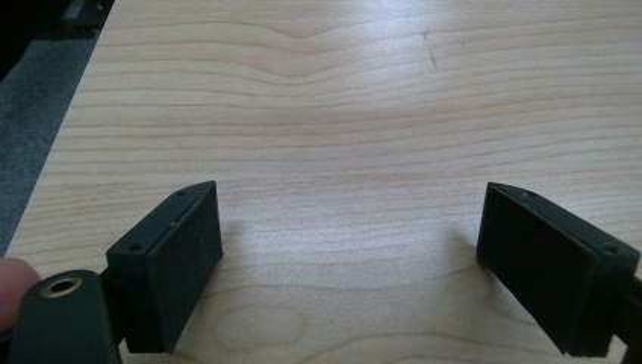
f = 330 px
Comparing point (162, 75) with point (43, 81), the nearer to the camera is point (162, 75).
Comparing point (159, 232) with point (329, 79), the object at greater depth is point (329, 79).
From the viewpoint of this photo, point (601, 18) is 6.2 inches away.
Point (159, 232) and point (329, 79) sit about 3.9 inches from each other.
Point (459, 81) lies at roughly 5.5 inches from the camera.
